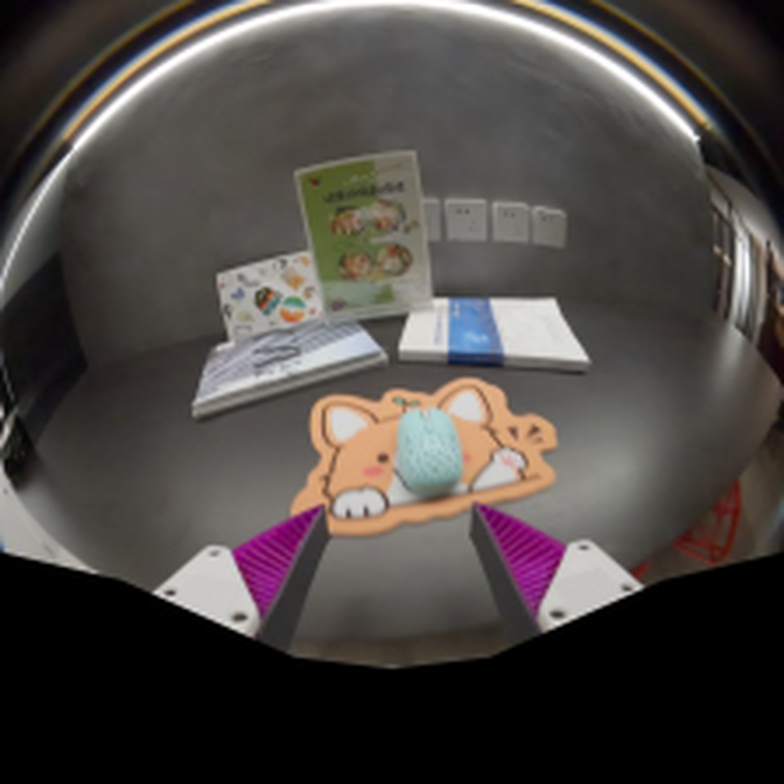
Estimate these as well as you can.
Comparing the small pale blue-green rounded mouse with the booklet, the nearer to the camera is the small pale blue-green rounded mouse.
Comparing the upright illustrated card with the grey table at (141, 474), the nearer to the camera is the grey table.
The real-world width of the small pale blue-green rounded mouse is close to 0.06 m.
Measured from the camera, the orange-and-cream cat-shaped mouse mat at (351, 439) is 0.33 m away.
